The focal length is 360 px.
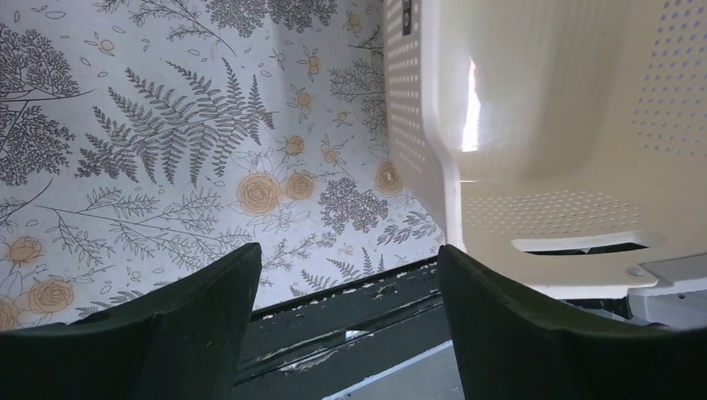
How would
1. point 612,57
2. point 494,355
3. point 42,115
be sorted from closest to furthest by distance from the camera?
point 494,355
point 42,115
point 612,57

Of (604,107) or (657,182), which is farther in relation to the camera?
(604,107)

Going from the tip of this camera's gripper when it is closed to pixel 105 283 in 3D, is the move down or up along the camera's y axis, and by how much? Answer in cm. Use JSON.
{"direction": "down", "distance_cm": 4.6}

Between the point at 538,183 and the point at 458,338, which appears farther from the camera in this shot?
the point at 538,183

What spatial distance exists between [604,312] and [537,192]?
210 mm

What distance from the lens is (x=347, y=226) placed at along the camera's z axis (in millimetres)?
384

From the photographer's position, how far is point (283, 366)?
374mm

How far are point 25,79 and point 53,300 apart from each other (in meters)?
0.162

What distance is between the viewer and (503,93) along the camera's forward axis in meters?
0.353

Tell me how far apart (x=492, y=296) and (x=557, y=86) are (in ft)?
1.092

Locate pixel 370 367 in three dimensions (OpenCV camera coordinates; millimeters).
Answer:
(18, 197, 428)

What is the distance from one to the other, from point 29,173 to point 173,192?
3.67 inches

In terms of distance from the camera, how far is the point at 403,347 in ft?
1.468

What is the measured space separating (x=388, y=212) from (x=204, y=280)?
318 mm

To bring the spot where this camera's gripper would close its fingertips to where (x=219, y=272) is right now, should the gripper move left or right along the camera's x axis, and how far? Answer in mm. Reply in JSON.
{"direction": "left", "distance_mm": 38}

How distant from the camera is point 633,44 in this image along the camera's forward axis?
30.1cm

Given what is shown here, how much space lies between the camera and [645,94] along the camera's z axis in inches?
11.71

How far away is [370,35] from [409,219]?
8.06 inches

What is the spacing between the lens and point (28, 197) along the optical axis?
0.254 meters

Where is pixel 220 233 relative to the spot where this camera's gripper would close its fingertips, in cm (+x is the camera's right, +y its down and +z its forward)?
(-12.0, 0.8, 17.3)

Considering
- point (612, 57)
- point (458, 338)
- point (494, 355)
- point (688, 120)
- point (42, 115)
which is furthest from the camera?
point (612, 57)

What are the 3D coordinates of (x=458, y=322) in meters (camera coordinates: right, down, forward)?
(0.035, 0.040, 0.121)

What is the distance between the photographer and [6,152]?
9.63 inches

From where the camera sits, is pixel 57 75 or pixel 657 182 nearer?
pixel 57 75

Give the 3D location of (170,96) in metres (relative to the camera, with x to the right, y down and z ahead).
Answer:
(-0.149, -0.087, 0.286)

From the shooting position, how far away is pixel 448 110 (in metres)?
0.350

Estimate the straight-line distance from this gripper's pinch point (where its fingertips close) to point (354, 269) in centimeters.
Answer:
25.5
